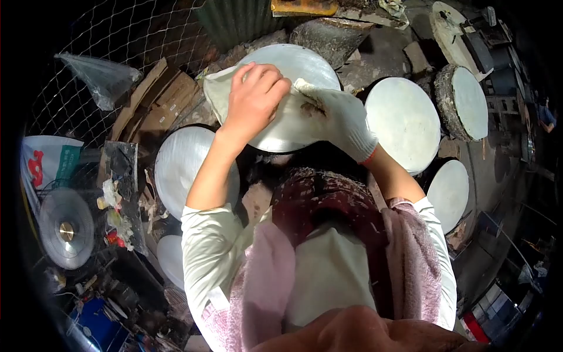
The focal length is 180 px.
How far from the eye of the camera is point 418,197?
0.993 feet

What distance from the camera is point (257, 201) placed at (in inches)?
55.48

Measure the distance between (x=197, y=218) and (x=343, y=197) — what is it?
283 millimetres

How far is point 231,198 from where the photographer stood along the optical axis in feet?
1.987

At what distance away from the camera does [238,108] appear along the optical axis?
228 mm

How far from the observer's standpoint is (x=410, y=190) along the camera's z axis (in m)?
0.301

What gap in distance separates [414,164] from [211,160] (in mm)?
693

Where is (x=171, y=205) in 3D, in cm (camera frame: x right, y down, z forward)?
(-49.6, 7.3, 60.0)

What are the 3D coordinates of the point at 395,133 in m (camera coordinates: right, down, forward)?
(0.364, -0.194, 0.560)

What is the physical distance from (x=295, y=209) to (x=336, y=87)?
44.0cm

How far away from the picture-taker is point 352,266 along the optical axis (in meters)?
0.207

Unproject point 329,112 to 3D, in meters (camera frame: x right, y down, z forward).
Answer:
(0.049, -0.109, 0.243)

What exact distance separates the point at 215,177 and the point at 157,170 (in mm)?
500

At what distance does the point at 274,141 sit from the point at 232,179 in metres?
0.196

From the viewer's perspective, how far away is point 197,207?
314 millimetres

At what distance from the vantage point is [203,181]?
0.976 ft

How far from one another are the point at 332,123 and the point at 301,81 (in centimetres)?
9.0

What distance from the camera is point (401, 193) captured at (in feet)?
0.989

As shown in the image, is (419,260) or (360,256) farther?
(360,256)
